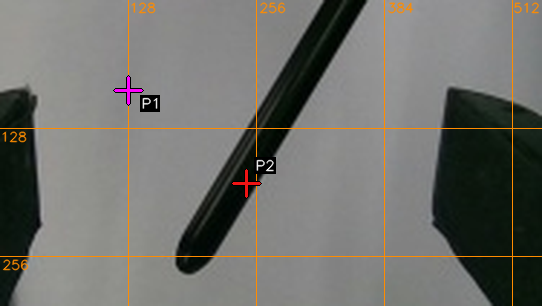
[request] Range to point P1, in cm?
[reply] 23.2
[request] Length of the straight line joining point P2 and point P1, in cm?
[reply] 14.2
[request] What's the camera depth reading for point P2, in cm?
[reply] 10.2
